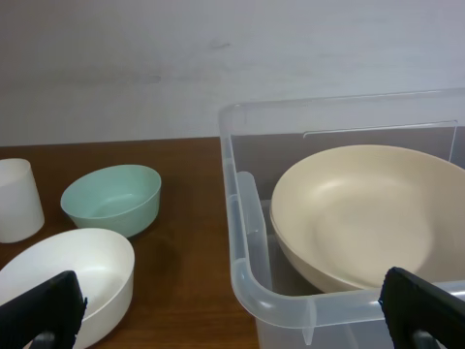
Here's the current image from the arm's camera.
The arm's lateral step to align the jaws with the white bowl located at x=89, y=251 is 0.147 m left.
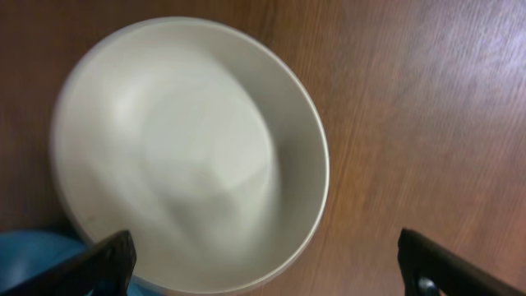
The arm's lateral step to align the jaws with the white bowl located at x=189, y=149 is 0.063 m left.
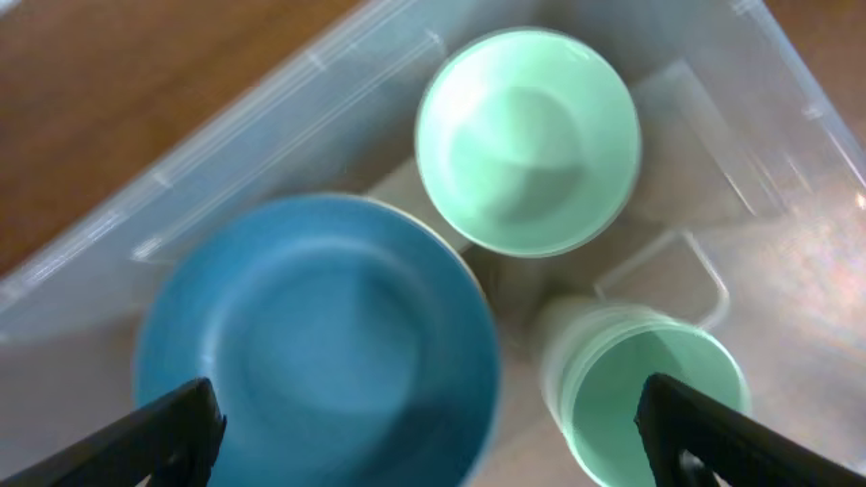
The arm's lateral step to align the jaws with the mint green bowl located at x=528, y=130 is 0.060 m right.
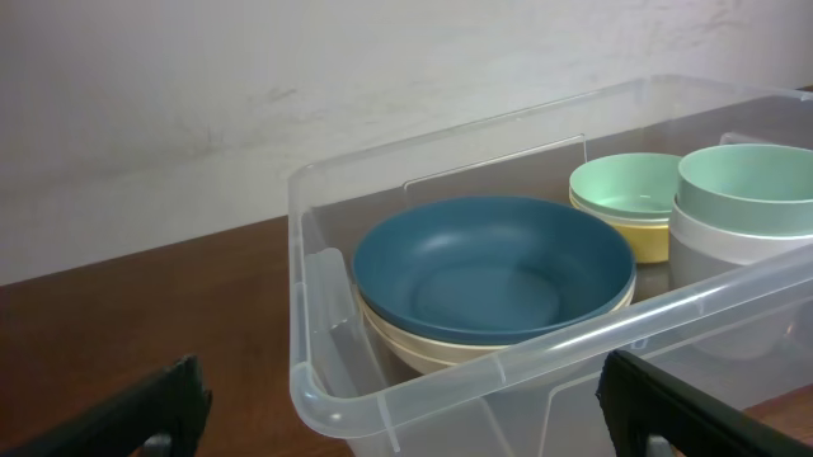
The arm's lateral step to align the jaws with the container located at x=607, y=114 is 0.202 m right.
